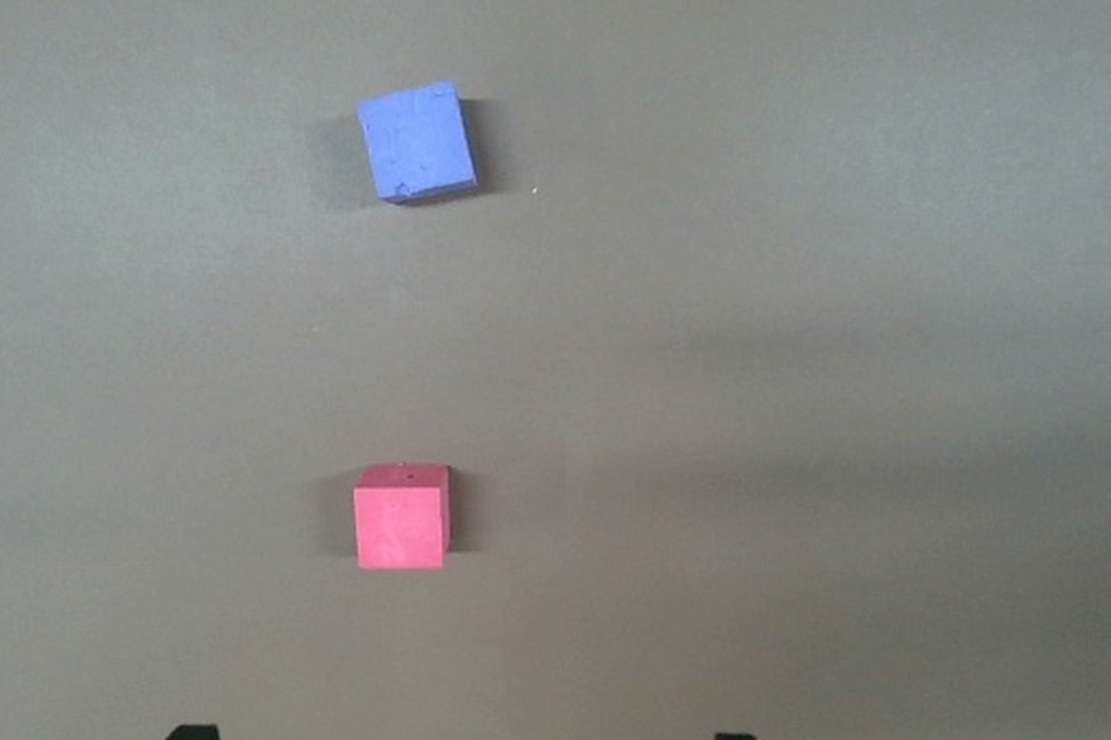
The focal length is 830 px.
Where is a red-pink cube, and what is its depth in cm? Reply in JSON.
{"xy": [402, 518], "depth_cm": 57.4}
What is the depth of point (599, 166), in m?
0.571
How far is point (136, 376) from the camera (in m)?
0.605
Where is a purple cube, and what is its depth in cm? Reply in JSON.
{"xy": [417, 140], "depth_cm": 51.2}
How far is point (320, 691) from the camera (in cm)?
67.2
